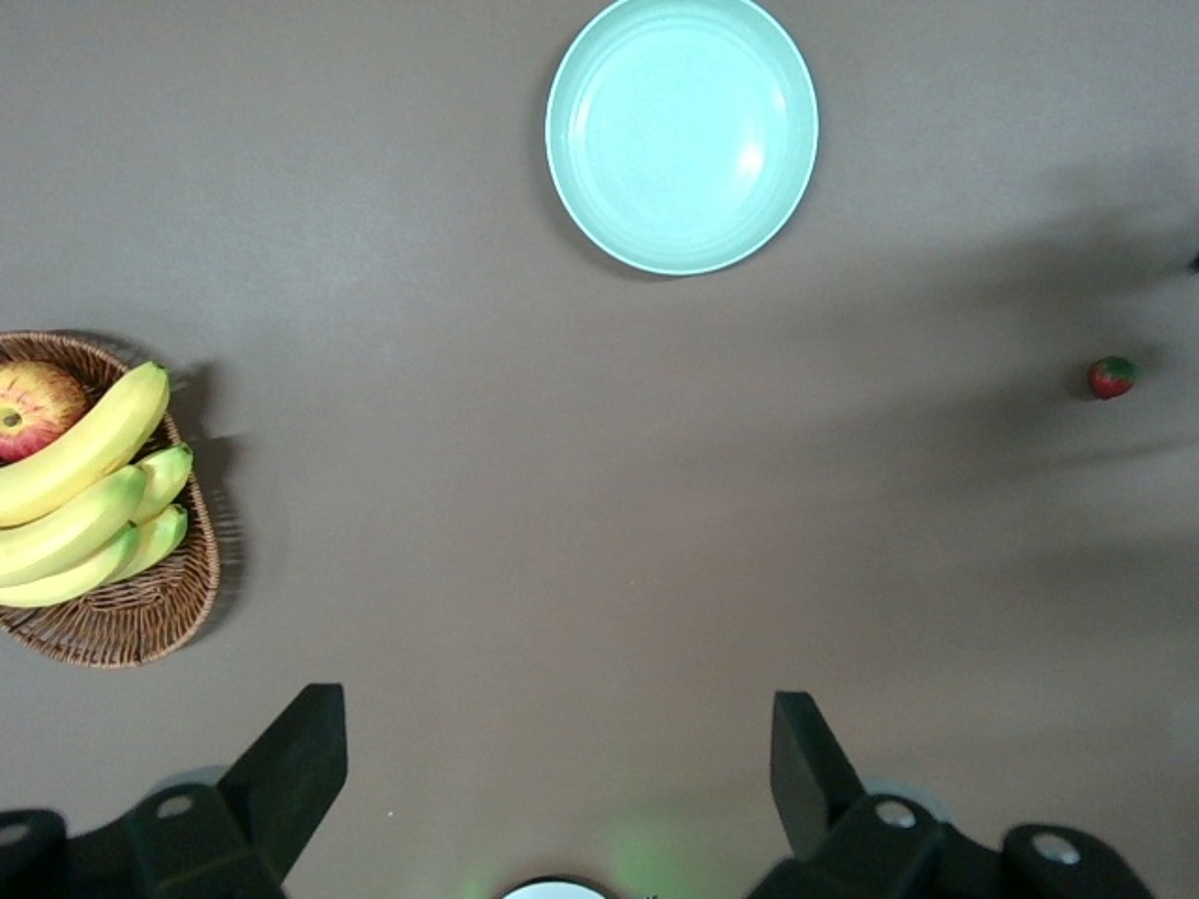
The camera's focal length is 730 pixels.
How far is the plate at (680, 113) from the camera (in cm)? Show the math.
Actual span ≈ 19.8 cm
Opposite edges: (546, 137), (815, 137)
Span in the image = 815 - 546 = 269 px
Distance = focal length × actual span / span in the image = 730 × 19.8 / 269 = 53.7 cm
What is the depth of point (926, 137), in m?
0.55
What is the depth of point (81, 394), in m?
0.54
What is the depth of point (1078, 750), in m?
0.69
